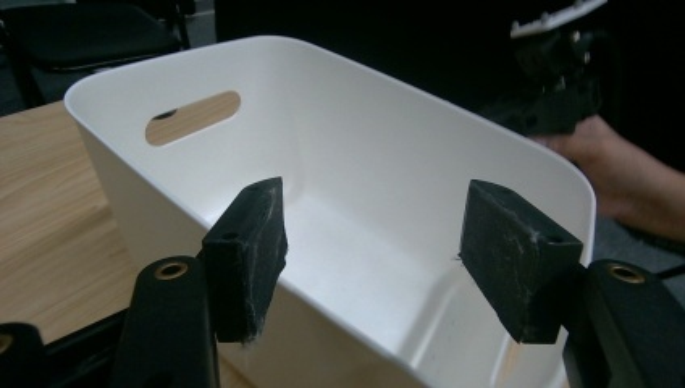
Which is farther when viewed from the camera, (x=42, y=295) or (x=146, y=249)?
(x=42, y=295)

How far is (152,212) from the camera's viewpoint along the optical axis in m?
0.18

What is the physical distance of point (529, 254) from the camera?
0.07m

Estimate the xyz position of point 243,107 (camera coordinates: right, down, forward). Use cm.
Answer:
(-8.6, -7.5, 30.2)

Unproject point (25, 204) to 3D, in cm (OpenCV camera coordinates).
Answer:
(-27.5, 0.8, 30.2)

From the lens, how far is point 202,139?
0.28 m

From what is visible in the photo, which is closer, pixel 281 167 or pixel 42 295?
pixel 42 295

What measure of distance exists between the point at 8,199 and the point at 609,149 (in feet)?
1.72

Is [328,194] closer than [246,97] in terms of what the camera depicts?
No

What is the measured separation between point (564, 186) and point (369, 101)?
15.6 cm

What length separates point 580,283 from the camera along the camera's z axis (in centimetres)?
7.0

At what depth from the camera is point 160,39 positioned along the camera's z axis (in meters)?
1.00

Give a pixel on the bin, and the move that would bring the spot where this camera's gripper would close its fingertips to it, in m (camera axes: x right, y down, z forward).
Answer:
[364, 162], offset (0.010, -0.036, 0.201)

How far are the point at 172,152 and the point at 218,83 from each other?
6.6 centimetres

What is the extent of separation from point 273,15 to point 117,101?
3.716 ft

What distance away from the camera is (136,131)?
9.44 inches

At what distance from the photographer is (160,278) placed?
66 millimetres

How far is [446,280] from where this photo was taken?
0.973ft
